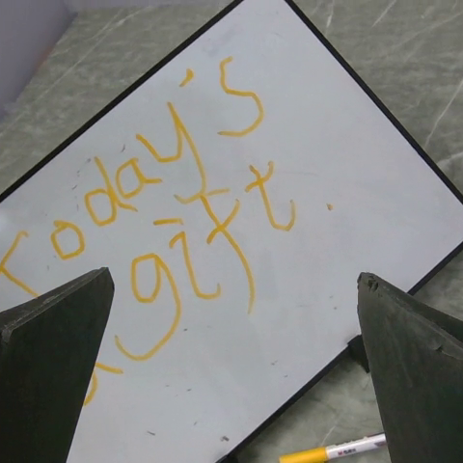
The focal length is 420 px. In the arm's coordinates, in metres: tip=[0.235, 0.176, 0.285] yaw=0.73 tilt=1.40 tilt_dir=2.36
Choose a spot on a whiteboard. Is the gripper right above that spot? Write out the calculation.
Whiteboard: at (286, 195)
Going straight down, the gripper lands at: (343, 394)
Gap right in the image ≈ -0.017 m
Gap up in the image ≈ 0.149 m
Image right, in the arm's axes = (cos(yaw), sin(yaw)) = (cos(0.73), sin(0.73)) = (0.745, 0.667)
Image up, in the arm's axes = (-sin(yaw), cos(yaw)) = (-0.667, 0.745)
Move = gap right × image right + gap up × image up = -0.017 × (0.745, 0.667) + 0.149 × (-0.667, 0.745) = (-0.112, 0.100) m
New position = tip + move = (0.235, 0.176) + (-0.112, 0.100) = (0.123, 0.276) m
Distance to move = √((-0.112)² + 0.100²) = 0.150 m
Lined up (within 0.02 m)? 0.150 ≥ 0.02, so no
